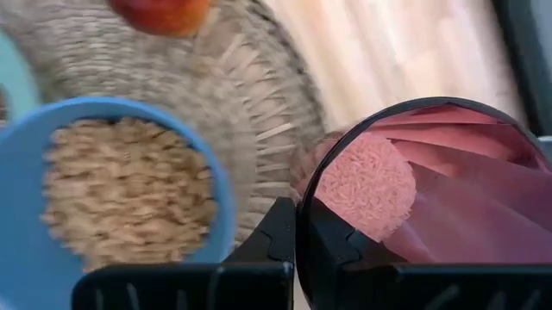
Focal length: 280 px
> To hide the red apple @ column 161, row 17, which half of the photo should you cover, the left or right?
left
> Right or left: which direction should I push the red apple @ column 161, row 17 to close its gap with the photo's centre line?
right
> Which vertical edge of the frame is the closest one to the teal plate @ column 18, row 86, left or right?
left
